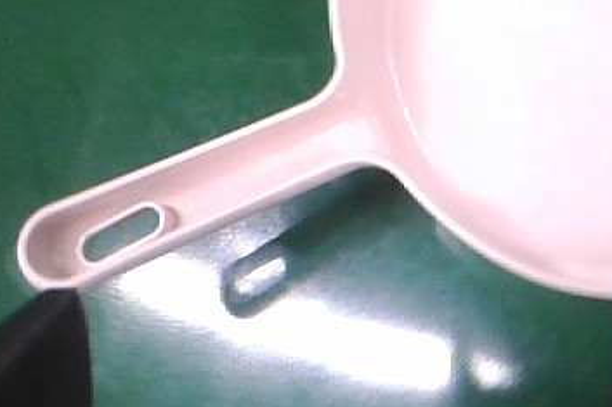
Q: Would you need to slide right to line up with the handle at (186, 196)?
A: No
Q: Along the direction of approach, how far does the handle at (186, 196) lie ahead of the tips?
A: 0.167m
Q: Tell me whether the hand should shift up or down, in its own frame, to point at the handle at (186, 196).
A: Down
